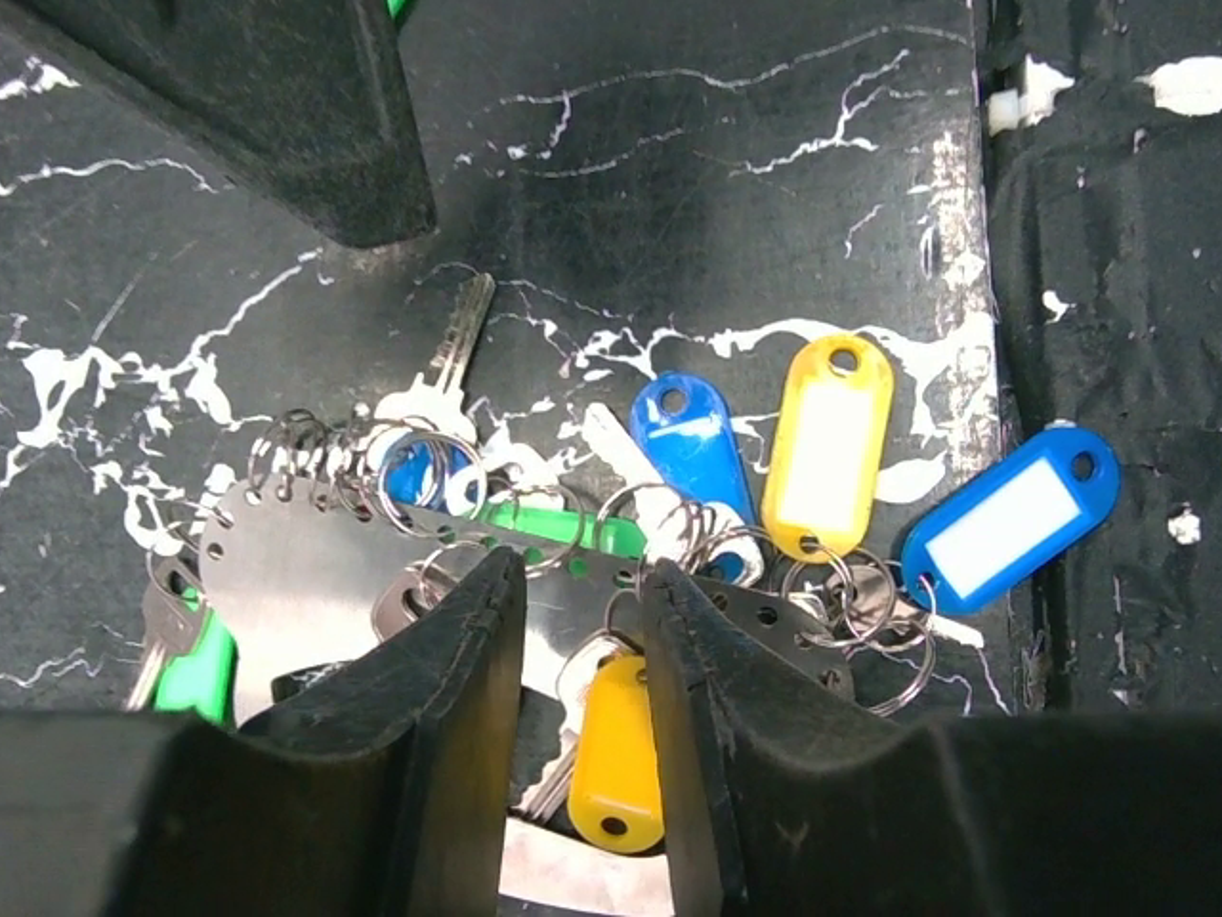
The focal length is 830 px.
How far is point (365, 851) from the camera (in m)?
0.053
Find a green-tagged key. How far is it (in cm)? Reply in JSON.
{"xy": [195, 682], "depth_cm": 20.4}
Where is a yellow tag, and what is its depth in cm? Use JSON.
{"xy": [842, 381], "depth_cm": 17.4}
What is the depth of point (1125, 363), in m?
0.167
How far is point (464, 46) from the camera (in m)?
0.204
